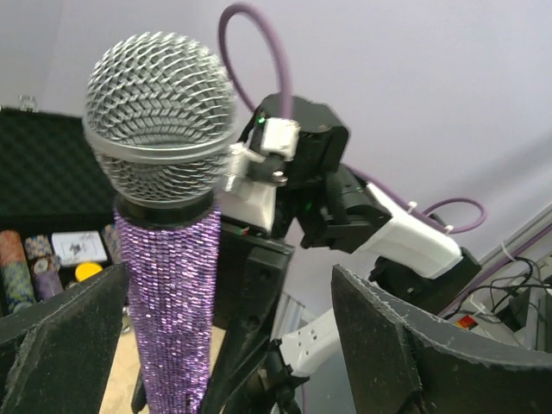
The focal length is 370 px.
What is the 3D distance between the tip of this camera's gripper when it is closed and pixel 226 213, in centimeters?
8.5

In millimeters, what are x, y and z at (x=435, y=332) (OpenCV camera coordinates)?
(35, 28, 84)

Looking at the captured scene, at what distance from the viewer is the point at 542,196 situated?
696 millimetres

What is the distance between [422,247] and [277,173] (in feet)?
0.95

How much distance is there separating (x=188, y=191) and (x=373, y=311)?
0.06 meters

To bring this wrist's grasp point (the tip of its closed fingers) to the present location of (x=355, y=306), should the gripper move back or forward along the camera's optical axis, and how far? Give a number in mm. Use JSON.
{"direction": "back", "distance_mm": 29}

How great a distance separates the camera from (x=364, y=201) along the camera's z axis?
327mm

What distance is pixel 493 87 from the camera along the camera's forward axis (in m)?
0.65

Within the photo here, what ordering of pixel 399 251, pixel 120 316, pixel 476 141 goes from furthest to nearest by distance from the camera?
pixel 476 141 > pixel 399 251 > pixel 120 316

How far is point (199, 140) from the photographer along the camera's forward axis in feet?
0.33

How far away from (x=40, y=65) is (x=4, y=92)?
10.2 cm

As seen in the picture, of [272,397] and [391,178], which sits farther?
[391,178]

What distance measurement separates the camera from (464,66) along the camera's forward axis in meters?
0.64

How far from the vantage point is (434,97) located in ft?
2.20

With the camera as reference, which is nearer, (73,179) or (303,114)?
(303,114)

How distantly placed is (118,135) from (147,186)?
17 mm

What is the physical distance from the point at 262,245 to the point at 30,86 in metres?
0.87

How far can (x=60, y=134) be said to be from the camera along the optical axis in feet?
2.10

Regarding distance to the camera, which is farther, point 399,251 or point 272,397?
point 272,397

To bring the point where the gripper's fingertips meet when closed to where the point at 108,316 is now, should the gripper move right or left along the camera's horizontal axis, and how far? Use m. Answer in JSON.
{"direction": "left", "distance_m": 0.037}

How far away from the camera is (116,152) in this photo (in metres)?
0.10

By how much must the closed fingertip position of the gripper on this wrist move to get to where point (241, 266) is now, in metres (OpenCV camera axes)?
(-0.002, 0.011, 0.081)

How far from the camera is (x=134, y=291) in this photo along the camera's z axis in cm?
14.0

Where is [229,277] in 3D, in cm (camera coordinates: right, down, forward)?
(-3.0, 4.5, 23.3)

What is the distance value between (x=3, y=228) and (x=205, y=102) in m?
0.70

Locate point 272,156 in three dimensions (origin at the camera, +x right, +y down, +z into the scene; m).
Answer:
(-0.002, -0.027, 0.200)

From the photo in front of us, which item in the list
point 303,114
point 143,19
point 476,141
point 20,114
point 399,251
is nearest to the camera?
point 303,114
